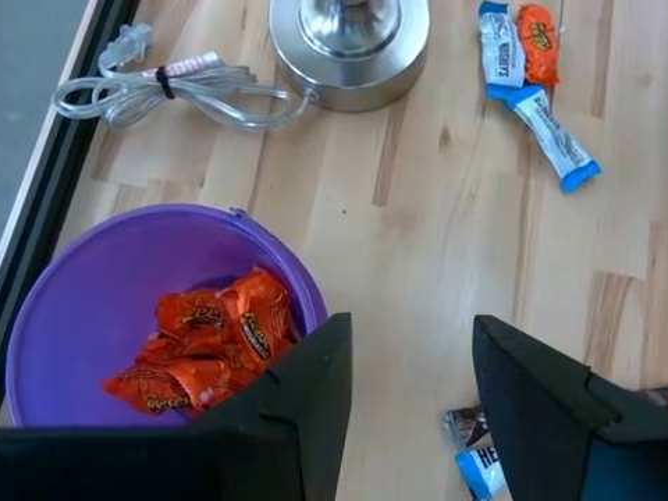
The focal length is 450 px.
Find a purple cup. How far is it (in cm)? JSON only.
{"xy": [173, 248], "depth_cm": 26.8}
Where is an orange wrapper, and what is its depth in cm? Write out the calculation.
Pixel: (539, 34)
Opposite edges: (523, 47), (558, 42)
Size in the image = sqrt((558 - 523)**2 + (47 - 42)**2) = 35 px
True size ~ 3.0 cm
Distance = focal length * true size / size in the image = 450 * 3.0 / 35 = 38.6 cm
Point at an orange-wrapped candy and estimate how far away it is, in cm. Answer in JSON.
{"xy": [226, 334], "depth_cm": 29.3}
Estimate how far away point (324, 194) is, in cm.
35.1
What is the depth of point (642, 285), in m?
0.343
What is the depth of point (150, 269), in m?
0.276
